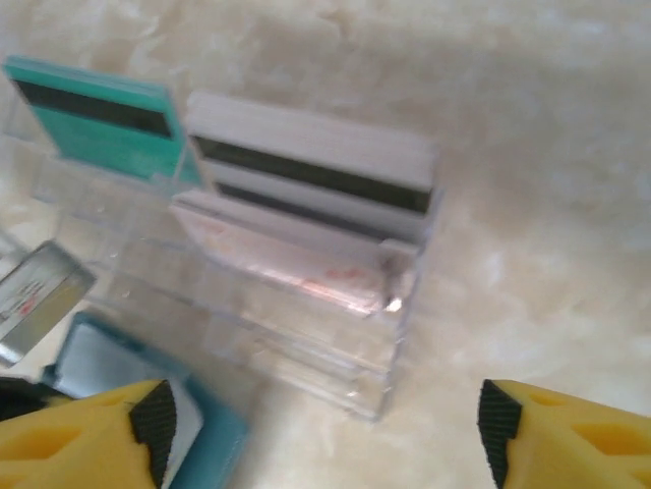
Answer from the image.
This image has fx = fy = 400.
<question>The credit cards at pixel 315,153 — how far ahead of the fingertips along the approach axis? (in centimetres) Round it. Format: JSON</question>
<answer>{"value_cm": 5}</answer>
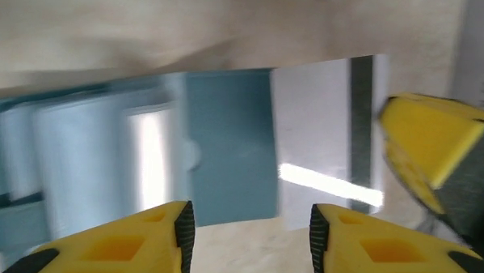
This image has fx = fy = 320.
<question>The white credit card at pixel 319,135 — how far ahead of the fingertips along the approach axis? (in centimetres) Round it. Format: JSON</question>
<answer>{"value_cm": 6}</answer>
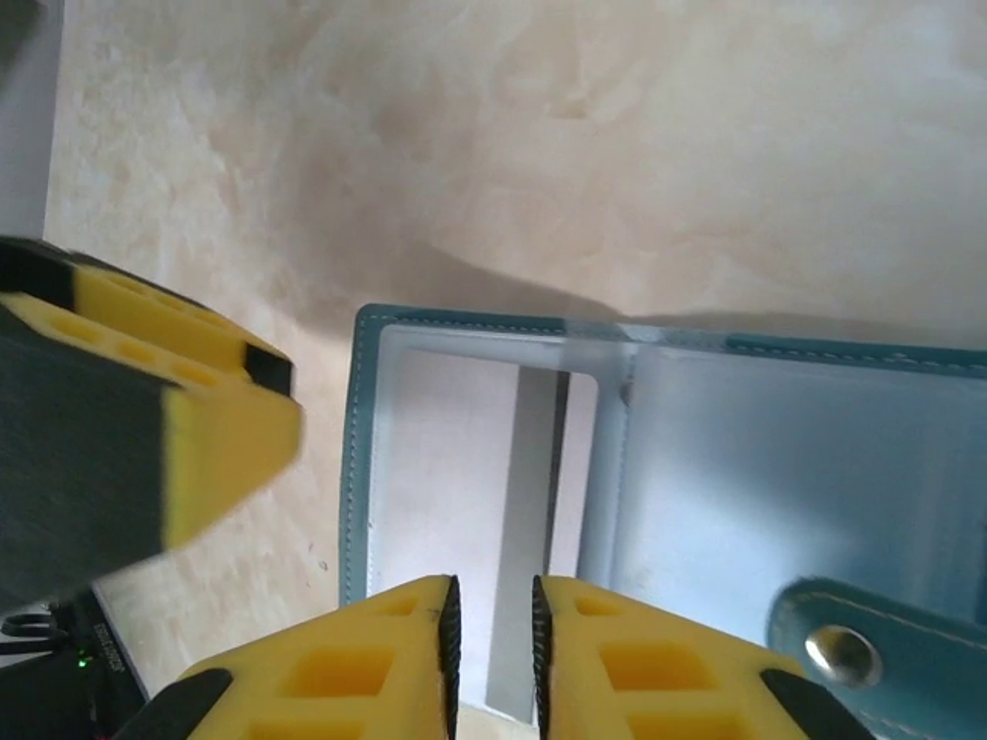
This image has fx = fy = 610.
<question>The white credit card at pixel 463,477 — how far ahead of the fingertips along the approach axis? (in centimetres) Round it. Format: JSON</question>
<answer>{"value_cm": 6}</answer>
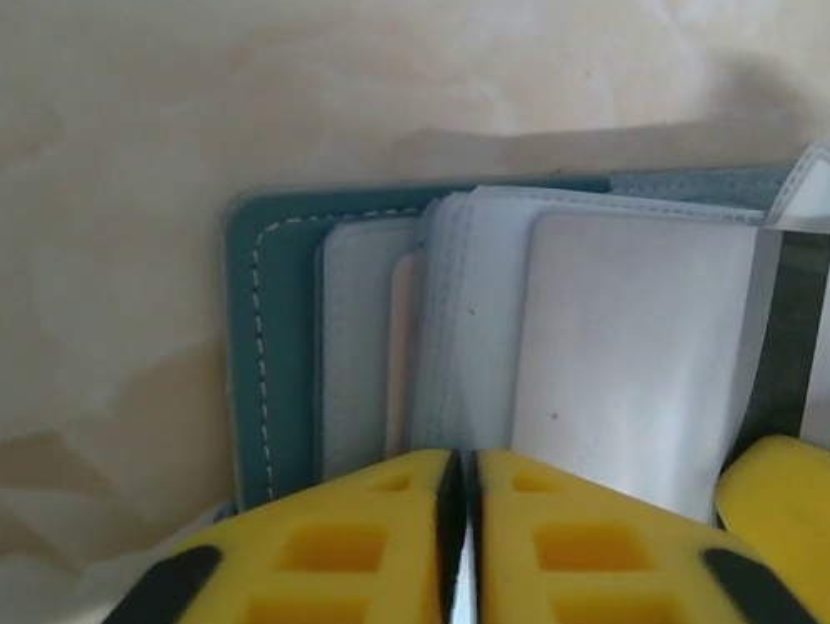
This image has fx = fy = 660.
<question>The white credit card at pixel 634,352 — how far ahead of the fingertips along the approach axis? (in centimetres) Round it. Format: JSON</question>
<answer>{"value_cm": 1}</answer>
